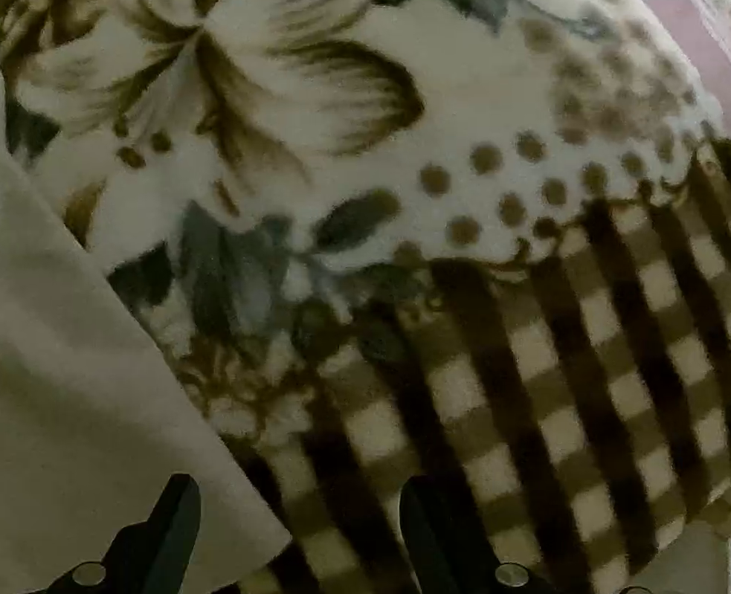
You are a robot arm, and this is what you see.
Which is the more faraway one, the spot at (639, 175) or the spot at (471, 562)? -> the spot at (639, 175)
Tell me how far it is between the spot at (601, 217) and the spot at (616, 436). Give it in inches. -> roughly 2in
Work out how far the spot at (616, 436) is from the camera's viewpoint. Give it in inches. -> roughly 4in
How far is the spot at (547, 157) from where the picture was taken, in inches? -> roughly 4in
